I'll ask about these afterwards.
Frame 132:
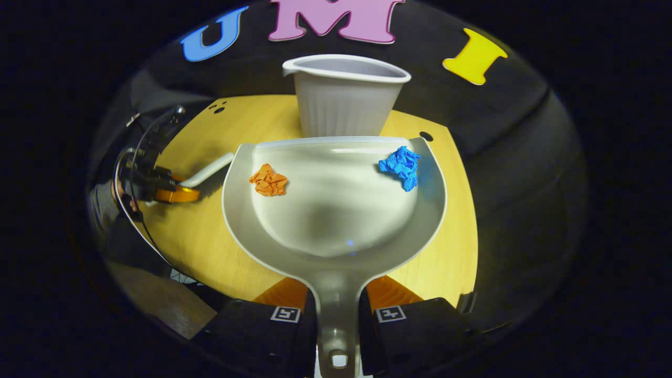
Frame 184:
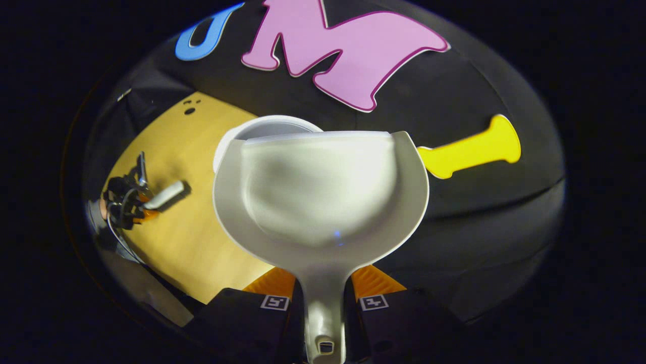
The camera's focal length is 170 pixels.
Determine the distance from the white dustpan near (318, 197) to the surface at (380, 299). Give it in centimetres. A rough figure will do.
It comes to 13 centimeters.

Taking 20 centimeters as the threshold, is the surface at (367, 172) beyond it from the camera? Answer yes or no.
No

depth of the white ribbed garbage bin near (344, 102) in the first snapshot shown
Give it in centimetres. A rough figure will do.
Maybe 22 centimeters.

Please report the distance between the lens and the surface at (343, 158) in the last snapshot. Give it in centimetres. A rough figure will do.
I'd say 17 centimeters.

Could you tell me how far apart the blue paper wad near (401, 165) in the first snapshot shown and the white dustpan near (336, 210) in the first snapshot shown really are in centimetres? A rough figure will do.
It's about 9 centimeters.

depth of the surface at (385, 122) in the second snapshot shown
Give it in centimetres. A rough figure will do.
I'd say 32 centimeters.

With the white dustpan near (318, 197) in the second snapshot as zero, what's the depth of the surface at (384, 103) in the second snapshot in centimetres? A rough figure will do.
Close to 10 centimeters.

